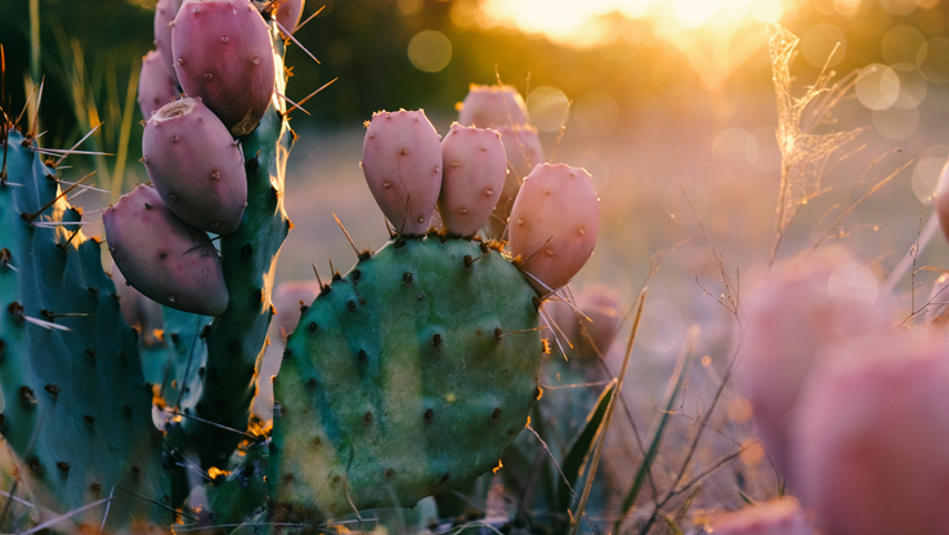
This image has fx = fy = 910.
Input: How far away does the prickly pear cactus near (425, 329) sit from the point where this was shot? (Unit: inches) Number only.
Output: 17
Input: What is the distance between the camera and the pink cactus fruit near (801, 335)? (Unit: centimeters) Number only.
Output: 23
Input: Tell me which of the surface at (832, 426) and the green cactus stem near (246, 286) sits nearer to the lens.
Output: surface at (832, 426)
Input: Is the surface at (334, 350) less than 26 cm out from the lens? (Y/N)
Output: N.
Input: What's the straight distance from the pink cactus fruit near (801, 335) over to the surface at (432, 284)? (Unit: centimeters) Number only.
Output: 24
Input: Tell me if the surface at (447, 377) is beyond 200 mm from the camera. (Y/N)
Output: Y.
